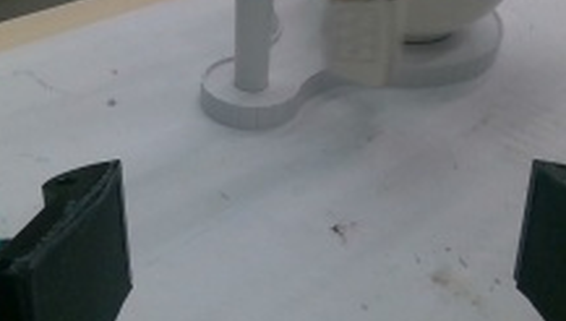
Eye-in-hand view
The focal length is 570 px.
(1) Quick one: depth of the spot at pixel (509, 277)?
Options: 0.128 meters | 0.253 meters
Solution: 0.253 meters
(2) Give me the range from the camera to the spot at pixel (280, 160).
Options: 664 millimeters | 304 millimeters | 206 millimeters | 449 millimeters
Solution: 304 millimeters
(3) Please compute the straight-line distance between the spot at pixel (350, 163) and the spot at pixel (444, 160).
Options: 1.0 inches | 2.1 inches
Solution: 2.1 inches
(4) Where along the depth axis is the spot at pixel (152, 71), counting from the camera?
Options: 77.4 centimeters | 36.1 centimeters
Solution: 36.1 centimeters
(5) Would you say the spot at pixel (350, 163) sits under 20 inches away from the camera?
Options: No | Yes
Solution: Yes
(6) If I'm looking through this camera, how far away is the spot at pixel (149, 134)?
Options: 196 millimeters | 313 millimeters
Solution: 313 millimeters
